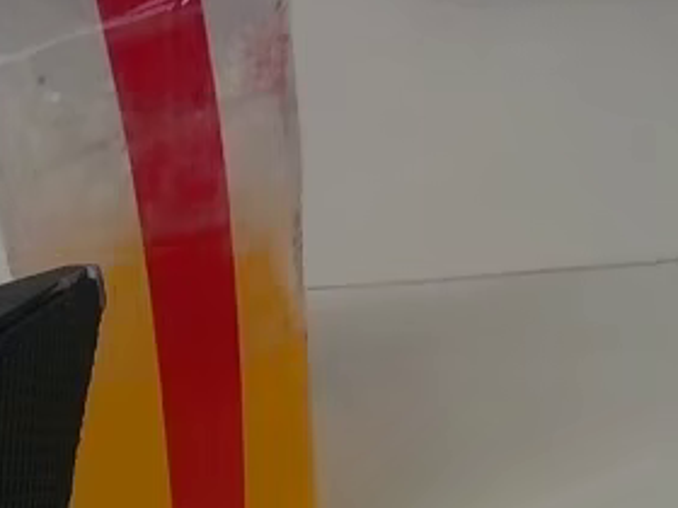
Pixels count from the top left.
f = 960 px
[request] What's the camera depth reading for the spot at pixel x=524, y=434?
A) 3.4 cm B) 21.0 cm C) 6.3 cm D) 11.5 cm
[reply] B) 21.0 cm
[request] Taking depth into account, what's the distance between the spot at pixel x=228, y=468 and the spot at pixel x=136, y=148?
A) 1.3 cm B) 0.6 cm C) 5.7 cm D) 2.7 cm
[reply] C) 5.7 cm
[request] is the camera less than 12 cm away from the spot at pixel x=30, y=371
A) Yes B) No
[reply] A) Yes
